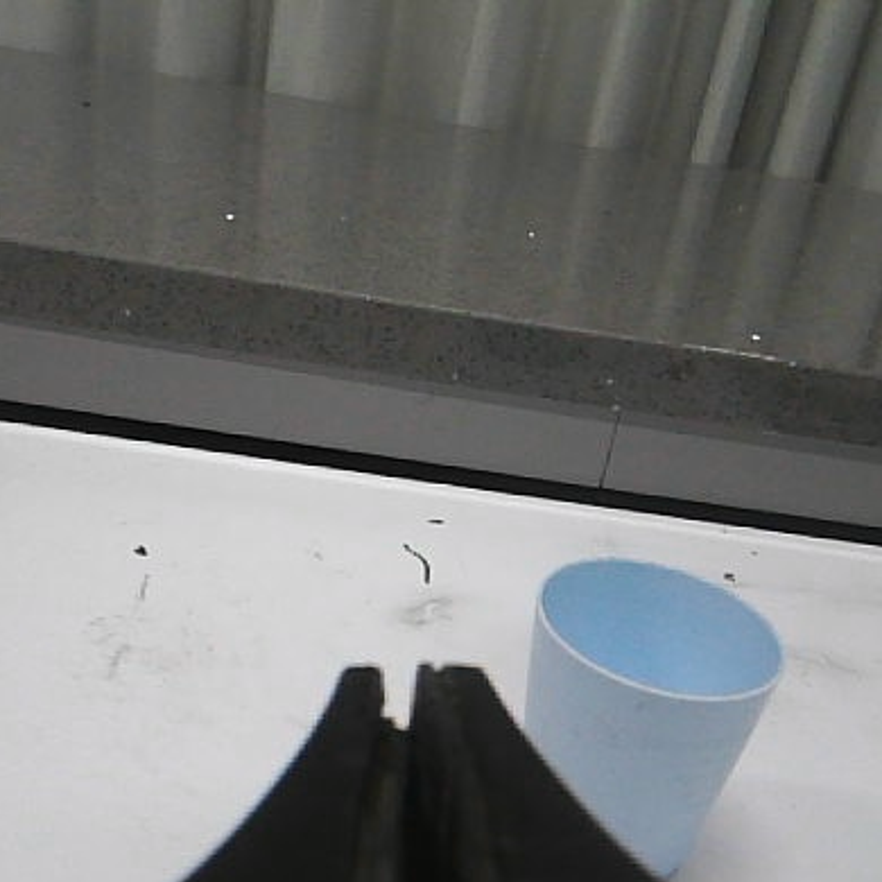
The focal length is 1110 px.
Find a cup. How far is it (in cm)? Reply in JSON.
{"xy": [654, 666], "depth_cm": 37.8}
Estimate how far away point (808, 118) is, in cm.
108.6
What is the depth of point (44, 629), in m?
0.42
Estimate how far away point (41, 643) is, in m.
0.42
